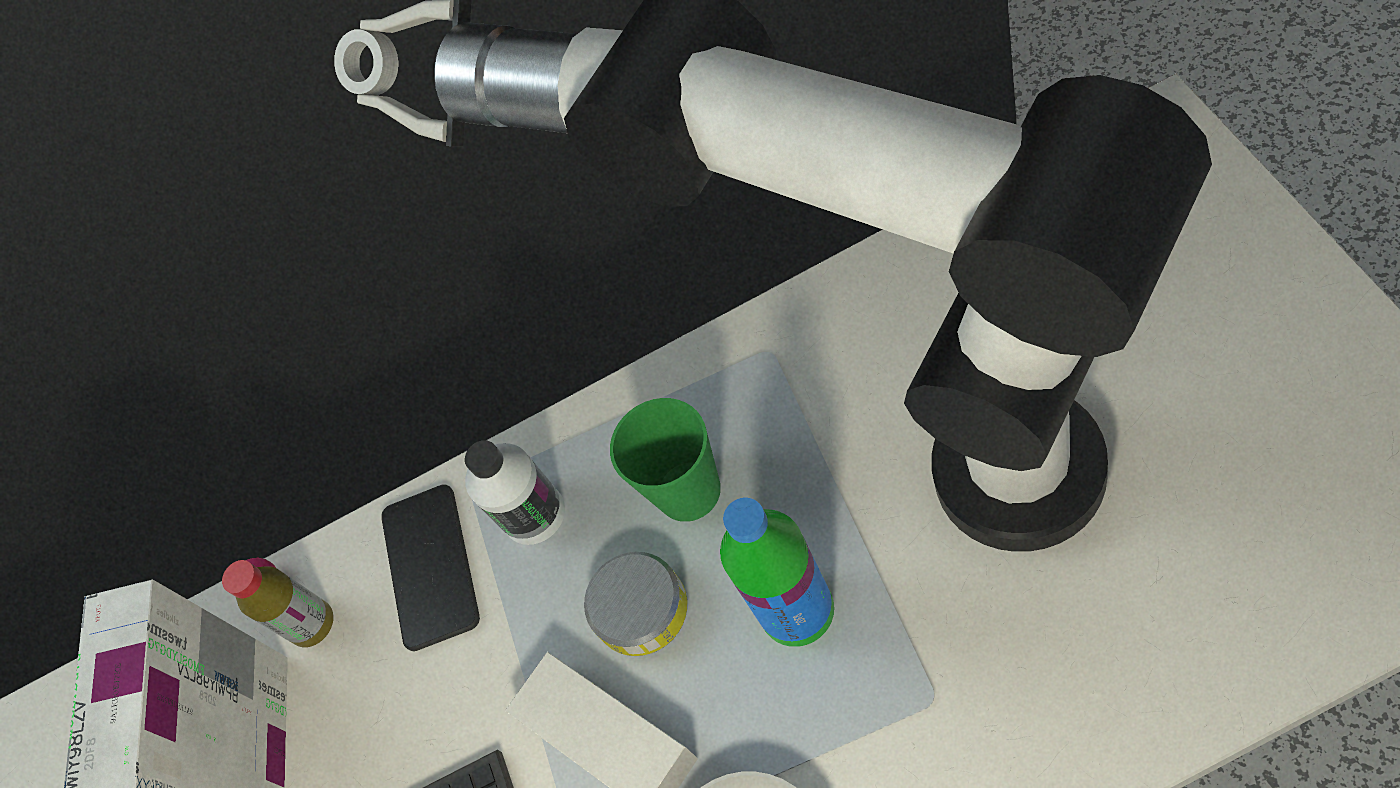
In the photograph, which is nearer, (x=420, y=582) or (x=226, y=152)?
(x=420, y=582)

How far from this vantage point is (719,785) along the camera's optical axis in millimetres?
1029

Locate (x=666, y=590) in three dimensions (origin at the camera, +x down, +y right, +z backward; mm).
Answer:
(166, -28, -1115)

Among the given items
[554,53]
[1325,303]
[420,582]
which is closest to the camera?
[554,53]

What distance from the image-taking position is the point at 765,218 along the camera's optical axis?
176.8cm

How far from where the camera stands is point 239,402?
1624mm

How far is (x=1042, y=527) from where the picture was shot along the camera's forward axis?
1.061 meters

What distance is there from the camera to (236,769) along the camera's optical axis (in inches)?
43.03

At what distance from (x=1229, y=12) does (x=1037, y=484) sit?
55.67 inches

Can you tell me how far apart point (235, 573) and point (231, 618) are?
14.9 centimetres

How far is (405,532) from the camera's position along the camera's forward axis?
1.243 metres

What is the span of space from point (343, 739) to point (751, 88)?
688 mm

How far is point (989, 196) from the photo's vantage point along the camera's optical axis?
745mm

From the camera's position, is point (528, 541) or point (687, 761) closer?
point (687, 761)

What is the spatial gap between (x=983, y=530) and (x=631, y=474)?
0.301 metres

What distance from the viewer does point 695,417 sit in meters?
1.119

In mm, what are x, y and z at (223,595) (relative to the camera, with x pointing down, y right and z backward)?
(194, -460, -1271)
